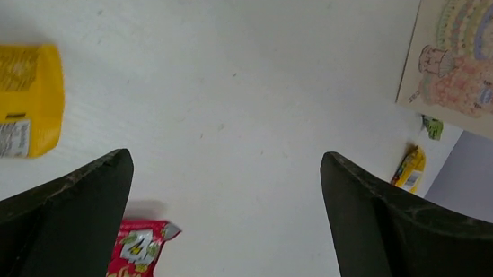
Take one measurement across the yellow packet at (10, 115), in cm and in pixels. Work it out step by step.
Real size: about 5.8 cm
Endpoints: (10, 45), (10, 156)
Size in pixels = 156 - 45 = 111 px
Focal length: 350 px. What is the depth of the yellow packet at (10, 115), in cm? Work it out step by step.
Depth = focal length * real size / size in pixels = 350 * 5.8 / 111 = 18.3 cm
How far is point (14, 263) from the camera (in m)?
0.074
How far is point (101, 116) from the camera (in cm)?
22.5
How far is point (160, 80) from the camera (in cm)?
24.2
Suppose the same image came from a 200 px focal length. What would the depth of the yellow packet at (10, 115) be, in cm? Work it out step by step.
Depth = focal length * real size / size in pixels = 200 * 5.8 / 111 = 10.5 cm
